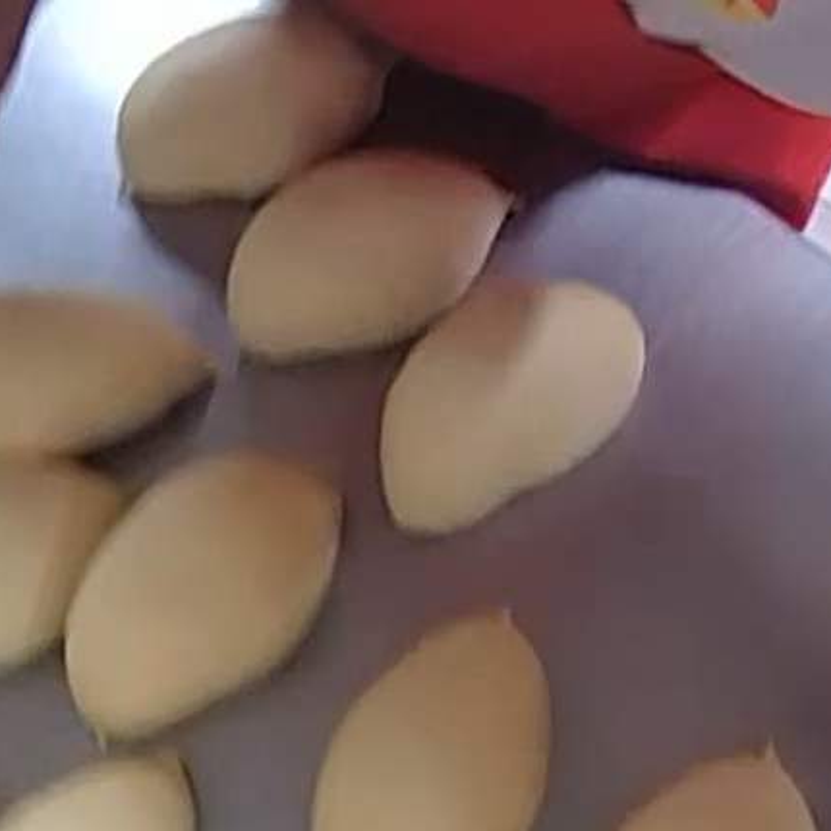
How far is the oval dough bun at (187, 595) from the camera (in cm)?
51.4
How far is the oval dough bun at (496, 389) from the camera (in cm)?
53.6
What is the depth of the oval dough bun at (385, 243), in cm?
56.3
